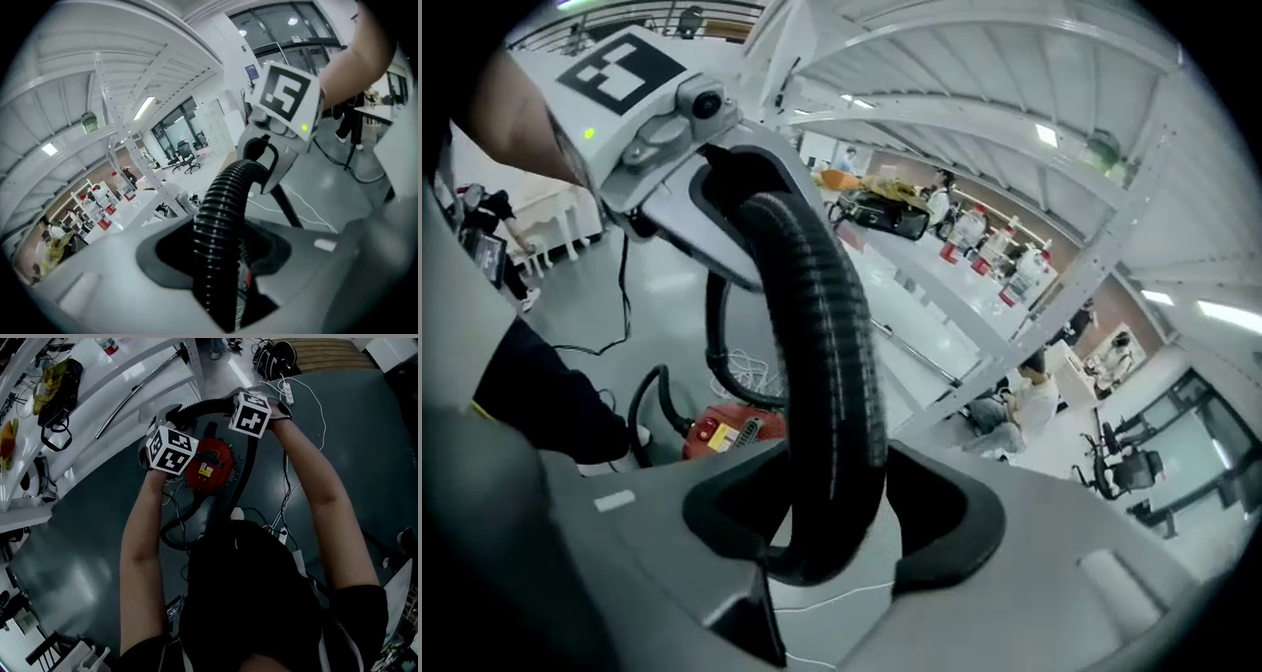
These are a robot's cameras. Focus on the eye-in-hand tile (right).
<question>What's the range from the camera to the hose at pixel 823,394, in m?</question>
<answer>It's roughly 0.069 metres from the lens.</answer>
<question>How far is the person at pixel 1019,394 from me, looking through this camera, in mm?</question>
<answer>Approximately 977 millimetres.</answer>
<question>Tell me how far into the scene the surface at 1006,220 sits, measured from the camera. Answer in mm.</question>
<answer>Maybe 3481 millimetres.</answer>
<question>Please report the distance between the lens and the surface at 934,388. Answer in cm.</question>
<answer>73.0 centimetres from the camera.</answer>
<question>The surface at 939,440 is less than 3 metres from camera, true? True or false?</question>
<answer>True</answer>
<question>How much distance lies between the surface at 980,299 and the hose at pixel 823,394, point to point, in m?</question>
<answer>I'd say 0.629 metres.</answer>
